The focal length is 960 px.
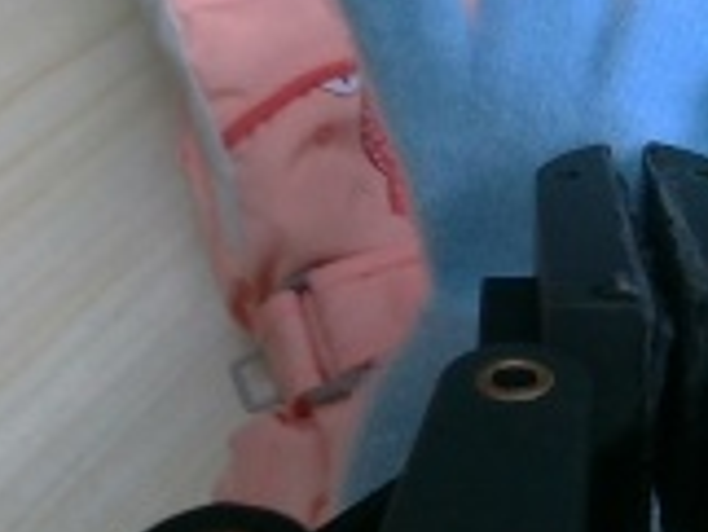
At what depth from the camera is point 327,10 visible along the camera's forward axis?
206 millimetres

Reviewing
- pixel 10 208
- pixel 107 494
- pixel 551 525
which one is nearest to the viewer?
pixel 551 525

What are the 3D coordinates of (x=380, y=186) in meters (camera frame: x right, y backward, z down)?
(0.006, -0.198, -0.016)

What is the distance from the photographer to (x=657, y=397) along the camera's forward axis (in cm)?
8.4

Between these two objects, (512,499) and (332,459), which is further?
(332,459)

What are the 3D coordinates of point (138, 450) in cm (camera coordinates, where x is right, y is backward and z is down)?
(-4.4, -22.3, 3.9)

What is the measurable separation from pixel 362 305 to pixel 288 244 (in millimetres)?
20

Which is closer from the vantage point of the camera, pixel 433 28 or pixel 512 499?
pixel 512 499

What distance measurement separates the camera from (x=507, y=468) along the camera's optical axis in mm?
63

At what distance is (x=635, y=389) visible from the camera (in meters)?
0.079

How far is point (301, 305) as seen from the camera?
0.187 m

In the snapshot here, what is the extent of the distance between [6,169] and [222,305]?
6.2 cm

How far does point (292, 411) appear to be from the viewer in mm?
185

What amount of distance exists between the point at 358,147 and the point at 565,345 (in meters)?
0.123

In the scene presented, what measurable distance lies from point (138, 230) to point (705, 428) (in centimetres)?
18.2

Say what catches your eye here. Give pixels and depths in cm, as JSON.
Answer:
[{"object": "glove", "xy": [648, 59], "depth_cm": 13.5}]

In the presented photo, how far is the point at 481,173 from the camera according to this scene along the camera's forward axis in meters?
0.133

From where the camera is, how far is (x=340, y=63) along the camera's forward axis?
0.655 feet
